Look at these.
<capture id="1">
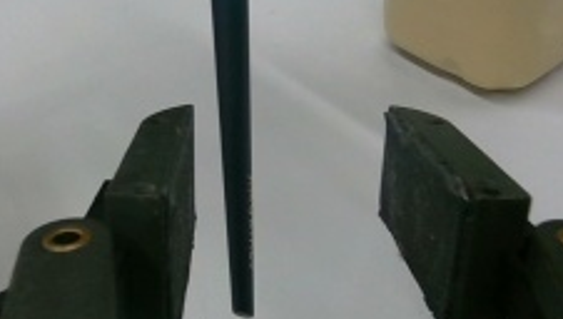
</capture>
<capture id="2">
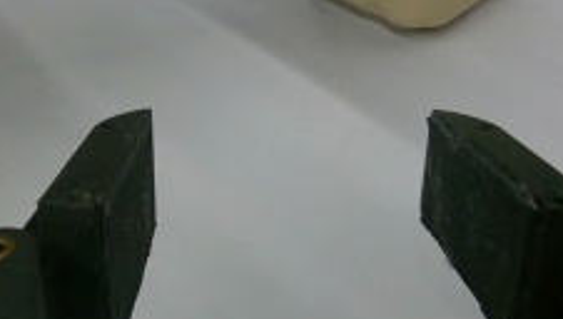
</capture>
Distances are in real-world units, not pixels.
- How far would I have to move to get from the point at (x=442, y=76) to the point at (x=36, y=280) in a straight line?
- 20.0 centimeters
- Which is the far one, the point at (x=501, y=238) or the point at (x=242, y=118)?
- The point at (x=242, y=118)
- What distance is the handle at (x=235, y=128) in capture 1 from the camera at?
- 9.5 centimeters
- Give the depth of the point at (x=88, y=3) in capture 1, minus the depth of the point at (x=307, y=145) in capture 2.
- 15.5 centimeters
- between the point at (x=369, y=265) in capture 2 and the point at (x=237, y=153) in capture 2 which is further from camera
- The point at (x=237, y=153) in capture 2
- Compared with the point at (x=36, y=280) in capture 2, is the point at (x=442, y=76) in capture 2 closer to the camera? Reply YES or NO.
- NO
